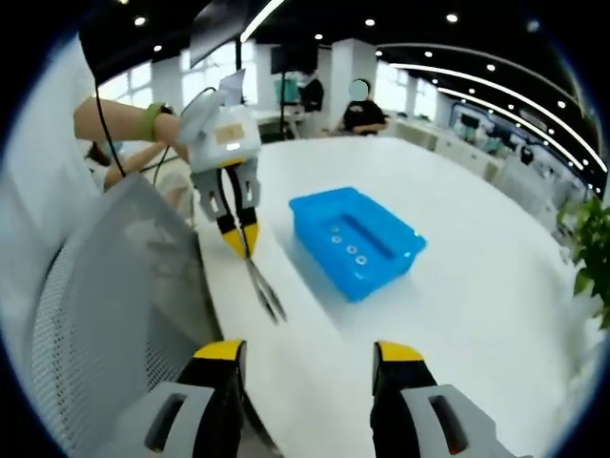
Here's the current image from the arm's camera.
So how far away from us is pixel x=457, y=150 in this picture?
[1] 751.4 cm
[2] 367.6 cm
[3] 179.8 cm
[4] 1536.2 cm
[3]
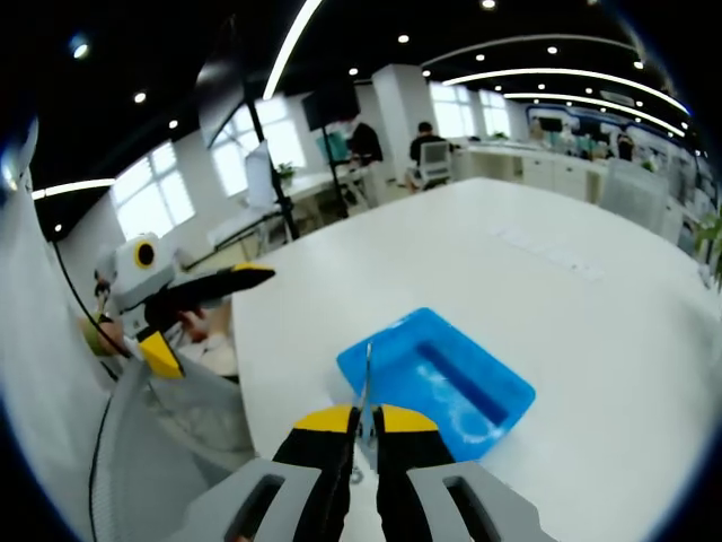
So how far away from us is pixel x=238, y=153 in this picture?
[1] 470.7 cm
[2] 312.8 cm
[2]
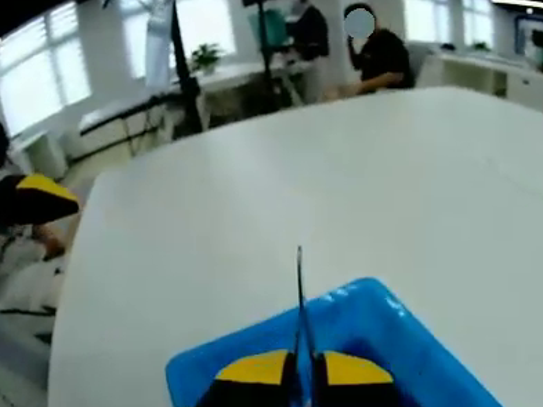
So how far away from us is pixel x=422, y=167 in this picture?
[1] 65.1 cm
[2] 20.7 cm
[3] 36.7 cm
[3]
